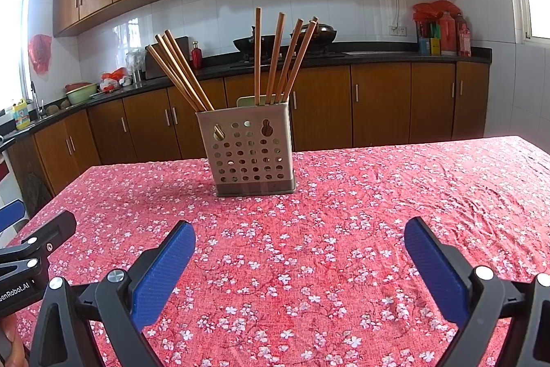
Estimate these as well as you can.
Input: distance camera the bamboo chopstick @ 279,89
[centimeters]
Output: I'd estimate 32.1 cm.
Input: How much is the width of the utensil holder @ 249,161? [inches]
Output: Something like 5.0 in.
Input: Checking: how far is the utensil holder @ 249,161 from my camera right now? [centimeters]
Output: Approximately 36.7 cm.
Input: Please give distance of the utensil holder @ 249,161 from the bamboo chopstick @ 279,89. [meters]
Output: It comes to 0.115 m.
